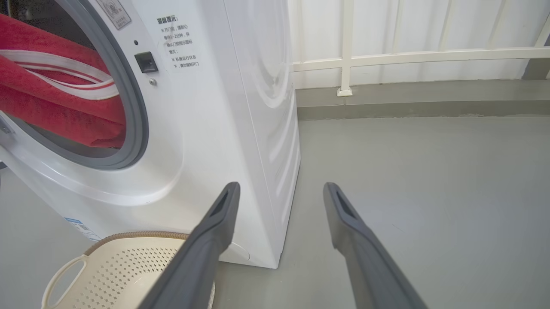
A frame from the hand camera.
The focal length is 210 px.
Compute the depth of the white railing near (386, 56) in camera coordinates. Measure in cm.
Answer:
87
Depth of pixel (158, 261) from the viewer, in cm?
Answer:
49
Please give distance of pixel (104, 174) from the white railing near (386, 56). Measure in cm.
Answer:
103
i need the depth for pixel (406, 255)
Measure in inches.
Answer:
18
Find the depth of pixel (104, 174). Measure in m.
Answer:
0.40
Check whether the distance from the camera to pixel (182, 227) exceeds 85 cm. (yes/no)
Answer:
No.
